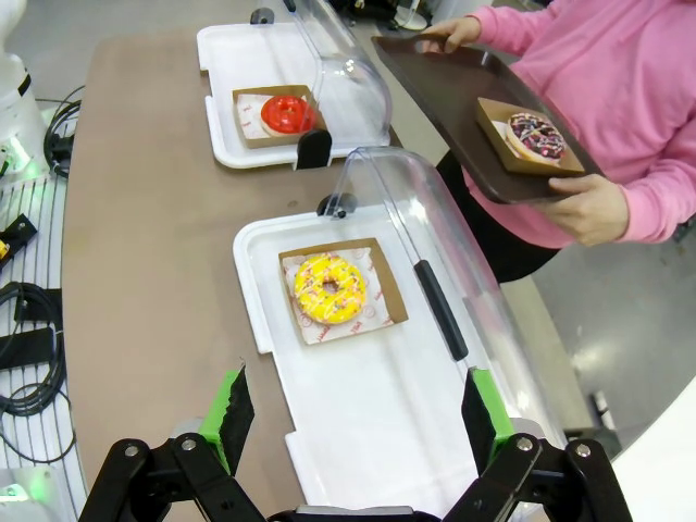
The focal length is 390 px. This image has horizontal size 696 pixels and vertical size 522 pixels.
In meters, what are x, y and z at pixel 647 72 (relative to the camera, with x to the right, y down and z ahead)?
(0.420, -0.279, 0.384)

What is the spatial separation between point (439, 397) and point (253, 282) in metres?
0.28

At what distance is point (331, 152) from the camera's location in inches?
24.51

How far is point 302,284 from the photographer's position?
49.1 cm

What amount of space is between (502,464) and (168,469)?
0.09 metres

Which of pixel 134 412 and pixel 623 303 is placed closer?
pixel 134 412

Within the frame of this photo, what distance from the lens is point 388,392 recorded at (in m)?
0.48

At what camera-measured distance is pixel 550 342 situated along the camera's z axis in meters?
1.73

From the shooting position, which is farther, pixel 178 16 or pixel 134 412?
pixel 178 16

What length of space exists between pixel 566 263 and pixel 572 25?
1.80 m

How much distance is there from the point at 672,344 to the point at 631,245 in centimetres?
76.5

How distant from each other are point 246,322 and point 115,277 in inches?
7.59

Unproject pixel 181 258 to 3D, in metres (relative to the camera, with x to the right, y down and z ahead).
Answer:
(-0.228, -0.017, 0.504)

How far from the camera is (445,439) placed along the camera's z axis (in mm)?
468

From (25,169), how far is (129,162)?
36.5 centimetres

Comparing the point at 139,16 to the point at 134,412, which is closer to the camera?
the point at 134,412

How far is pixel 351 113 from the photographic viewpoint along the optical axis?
28.07 inches

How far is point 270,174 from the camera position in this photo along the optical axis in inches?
23.75

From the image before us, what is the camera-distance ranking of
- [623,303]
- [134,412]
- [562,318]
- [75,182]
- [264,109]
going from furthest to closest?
1. [623,303]
2. [562,318]
3. [264,109]
4. [75,182]
5. [134,412]

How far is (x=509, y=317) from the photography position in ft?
1.26

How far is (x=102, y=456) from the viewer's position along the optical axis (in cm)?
36.2

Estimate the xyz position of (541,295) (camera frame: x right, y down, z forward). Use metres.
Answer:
(0.985, 0.124, 1.851)

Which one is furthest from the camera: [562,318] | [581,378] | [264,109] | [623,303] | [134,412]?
[623,303]
